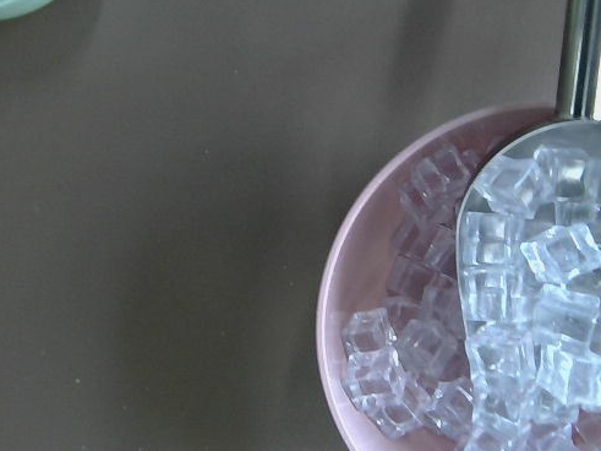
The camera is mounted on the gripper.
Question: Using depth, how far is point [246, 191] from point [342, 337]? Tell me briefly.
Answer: Measured point to point, point [246, 191] and point [342, 337] are 0.108 metres apart.

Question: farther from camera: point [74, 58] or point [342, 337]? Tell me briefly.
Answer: Of point [74, 58] and point [342, 337], the one with the larger depth is point [74, 58].

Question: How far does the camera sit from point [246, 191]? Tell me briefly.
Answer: Point [246, 191] is at a depth of 0.339 metres.

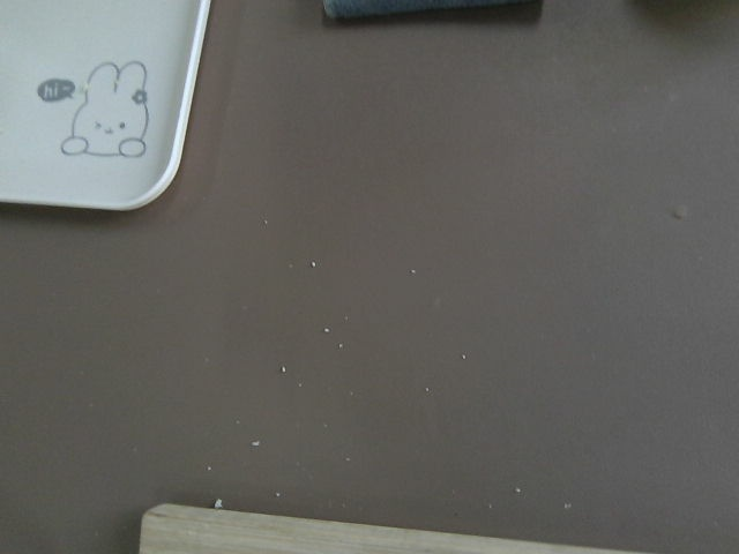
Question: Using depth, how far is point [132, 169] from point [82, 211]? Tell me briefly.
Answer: Measured point to point, point [132, 169] and point [82, 211] are 0.041 metres apart.

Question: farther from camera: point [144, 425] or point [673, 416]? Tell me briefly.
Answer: Of point [144, 425] and point [673, 416], the one with the larger depth is point [144, 425].

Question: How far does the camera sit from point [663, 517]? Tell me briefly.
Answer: Point [663, 517] is at a depth of 0.233 metres.

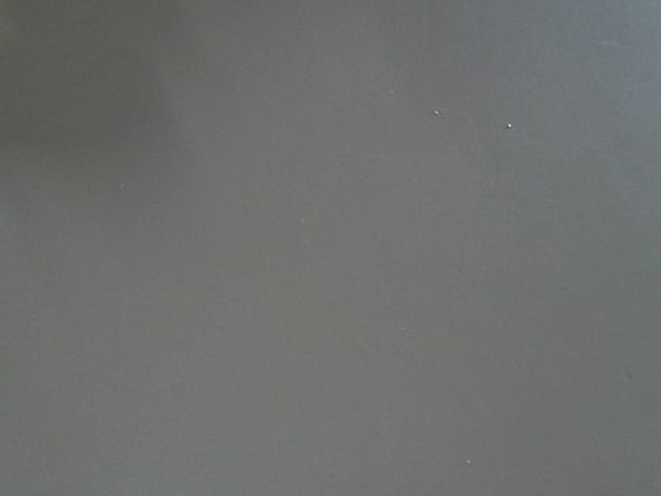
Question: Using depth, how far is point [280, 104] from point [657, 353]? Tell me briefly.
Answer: Measured point to point, point [280, 104] and point [657, 353] are 0.248 metres apart.

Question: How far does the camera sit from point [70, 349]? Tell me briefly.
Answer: Point [70, 349] is at a depth of 0.335 metres.

